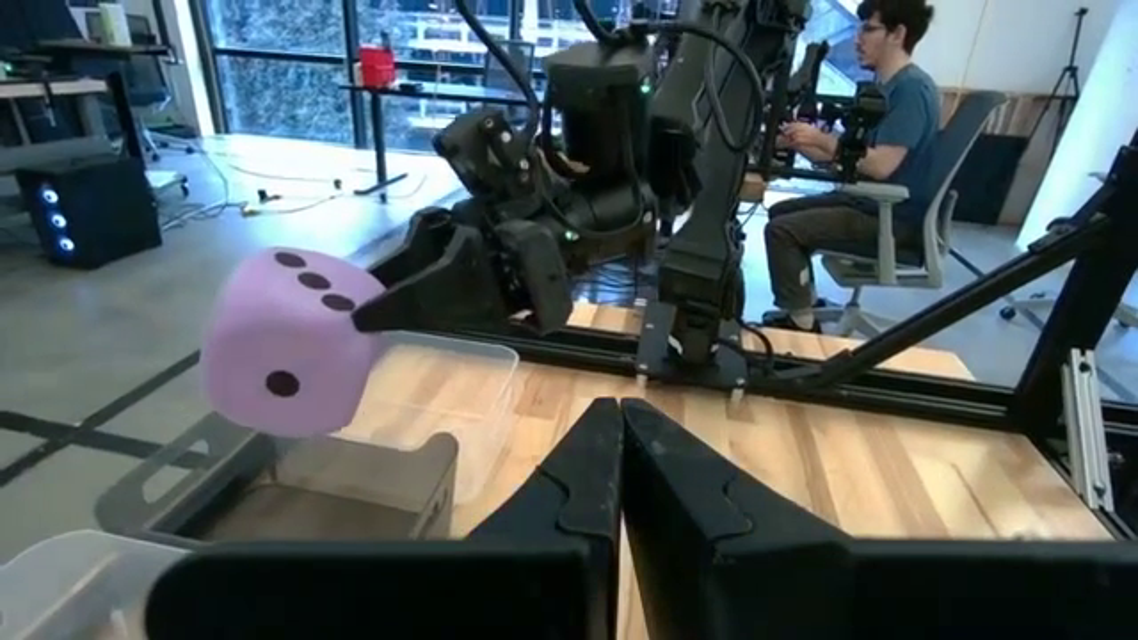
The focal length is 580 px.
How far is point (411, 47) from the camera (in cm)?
453.3
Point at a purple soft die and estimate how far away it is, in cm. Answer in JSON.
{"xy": [290, 356], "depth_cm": 28.7}
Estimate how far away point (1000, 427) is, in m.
0.62
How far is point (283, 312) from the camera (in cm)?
27.9
